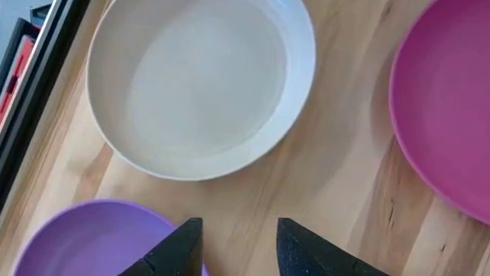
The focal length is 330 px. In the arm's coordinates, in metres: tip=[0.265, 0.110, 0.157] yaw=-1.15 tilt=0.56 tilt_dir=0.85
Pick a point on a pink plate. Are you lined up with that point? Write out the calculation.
Pink plate: at (463, 66)
Going straight down, the gripper lands at: (278, 229)
Offset right in the picture: about 0.145 m
Offset up in the picture: about 0.123 m
Picture right, in the arm's axes = (cos(yaw), sin(yaw)) = (cos(-1.15), sin(-1.15)) = (0.408, -0.913)
Picture up, in the arm's axes = (-sin(yaw), cos(yaw)) = (0.913, 0.408)
Move = offset right * picture right + offset up * picture up = 0.145 * (0.408, -0.913) + 0.123 * (0.913, 0.408) = (0.171, -0.082) m
New position = tip + move = (0.265, 0.110) + (0.171, -0.082) = (0.436, 0.028) m
Distance to move = sqrt(0.171^2 + (-0.082)^2) = 0.190 m
Lined up (within 0.02 m)? 0.190 >= 0.02, so no
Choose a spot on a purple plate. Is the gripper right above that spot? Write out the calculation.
Purple plate: at (93, 240)
Going straight down, the gripper lands at: (278, 229)
Offset right in the picture: about -0.167 m
Offset up in the picture: about -0.011 m
Picture right, in the arm's axes = (cos(yaw), sin(yaw)) = (cos(-1.15), sin(-1.15)) = (0.408, -0.913)
Picture up, in the arm's axes = (-sin(yaw), cos(yaw)) = (0.913, 0.408)
Move = offset right * picture right + offset up * picture up = -0.167 * (0.408, -0.913) + (-0.011) * (0.913, 0.408) = (-0.078, 0.148) m
New position = tip + move = (0.265, 0.110) + (-0.078, 0.148) = (0.187, 0.258) m
Distance to move = sqrt((-0.078)^2 + 0.148^2) = 0.167 m
Lined up (within 0.02 m)? 0.167 >= 0.02, so no
